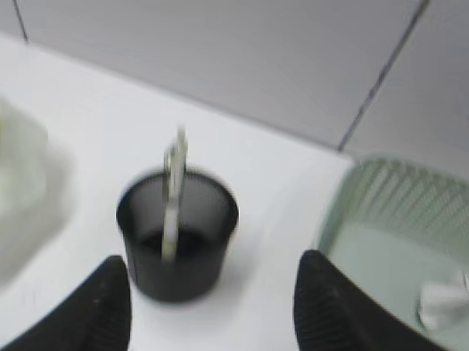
Along the approach vector, what's the offset from the TCP to the pen holder seen at <209, 207> (centimetres)? Leave out the unit.

20.4

How much left-right adjustment before the fingers are lined up with the pen holder seen at <209, 207> (centimetres)?

left by 0.1

